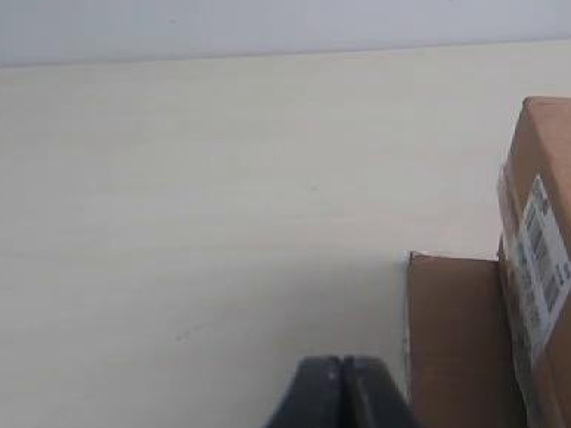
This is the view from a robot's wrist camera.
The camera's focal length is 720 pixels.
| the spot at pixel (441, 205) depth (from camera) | 462 millimeters |
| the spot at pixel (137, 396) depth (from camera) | 344 millimeters |
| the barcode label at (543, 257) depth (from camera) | 289 millimeters |
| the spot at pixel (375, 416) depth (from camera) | 93 millimeters |
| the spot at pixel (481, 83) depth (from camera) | 609 millimeters |
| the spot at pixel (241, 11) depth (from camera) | 640 millimeters |
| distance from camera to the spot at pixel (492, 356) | 347 millimeters |
